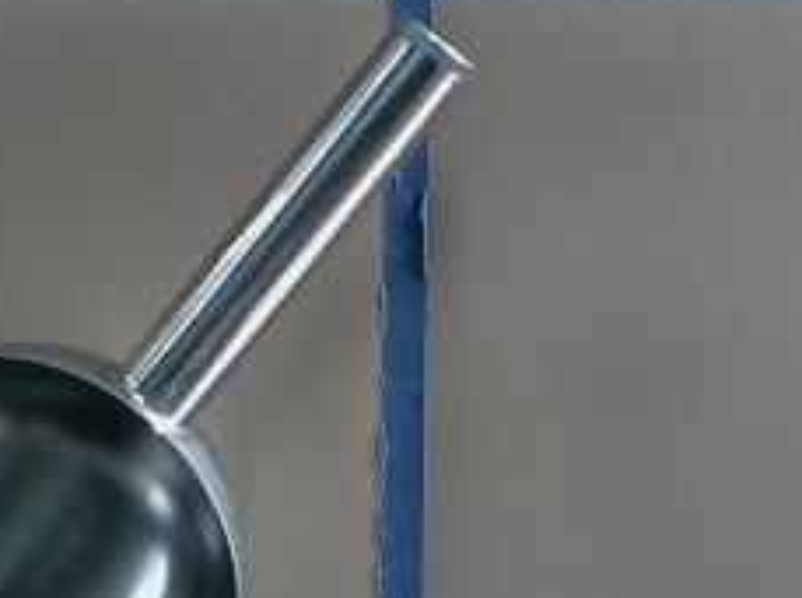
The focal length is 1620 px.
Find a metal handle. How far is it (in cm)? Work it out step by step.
Position in the image: (404, 82)
Endpoints: (149, 404), (442, 38)
Apparent span = √((442 - 149)² + (404 - 38)²) = 469 px
Physical span ≈ 9.4 cm
Distance = focal length × physical span / apparent span = 1620 × 9.4 / 469 = 32.5 cm
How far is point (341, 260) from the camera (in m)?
0.373
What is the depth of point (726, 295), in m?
0.369
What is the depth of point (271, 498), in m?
0.373
